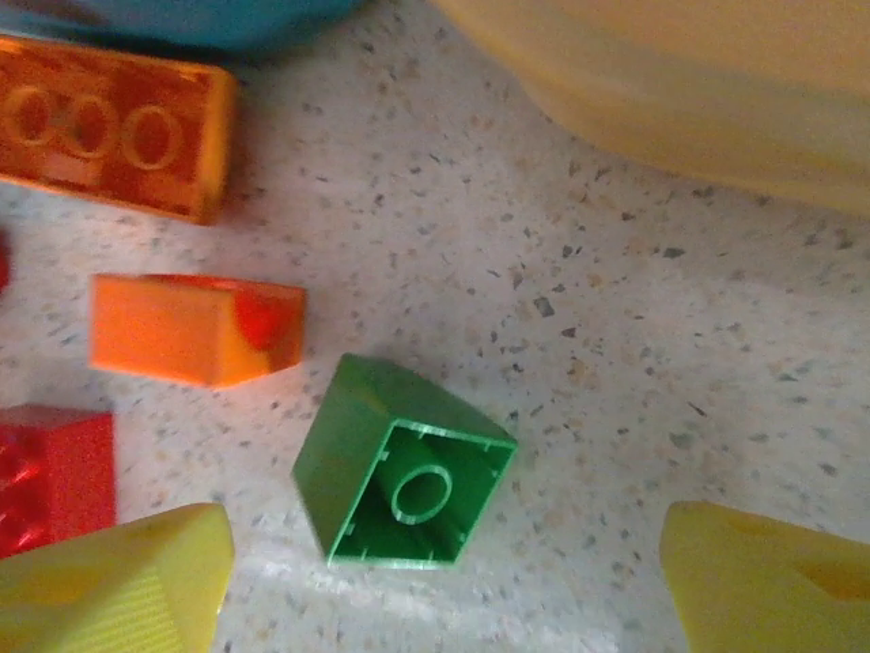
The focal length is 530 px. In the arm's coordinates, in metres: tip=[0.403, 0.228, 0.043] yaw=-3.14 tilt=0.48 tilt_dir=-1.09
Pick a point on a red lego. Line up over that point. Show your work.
Red lego: at (56, 449)
Where the gripper would land: (465, 493)
Gap right in the picture ≈ -0.101 m
Gap up in the picture ≈ 0.005 m
Picture right, in the arm's axes = (cos(yaw), sin(yaw)) = (cos(-3.14), sin(-3.14)) = (-1.000, -0.002)
Picture up, in the arm's axes = (-sin(yaw), cos(yaw)) = (0.002, -1.000)
Move = gap right × picture right + gap up × picture up = -0.101 × (-1.000, -0.002) + 0.005 × (0.002, -1.000) = (0.101, -0.005) m
Target = tip + move = (0.403, 0.228) + (0.101, -0.005) = (0.504, 0.223) m
Length of the move = √(0.101² + (-0.005)²) = 0.101 m
Lined up already (within 0.02 m)? 0.101 ≥ 0.02, so no
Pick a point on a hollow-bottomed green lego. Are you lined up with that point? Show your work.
Hollow-bottomed green lego: at (400, 468)
Where the gripper would land: (465, 493)
Gap right in the picture ≈ -0.011 m
Gap up in the picture ≈ 0.007 m
Picture right, in the arm's axes = (cos(yaw), sin(yaw)) = (cos(-3.14), sin(-3.14)) = (-1.000, -0.002)
Picture up, in the arm's axes = (-sin(yaw), cos(yaw)) = (0.002, -1.000)
Move = gap right × picture right + gap up × picture up = -0.011 × (-1.000, -0.002) + 0.007 × (0.002, -1.000) = (0.011, -0.007) m
Target = tip + move = (0.403, 0.228) + (0.011, -0.007) = (0.414, 0.221) m
Length of the move = √(0.011² + (-0.007)²) = 0.013 m
Lined up (within 0.02 m)? 0.013 < 0.02, so yes
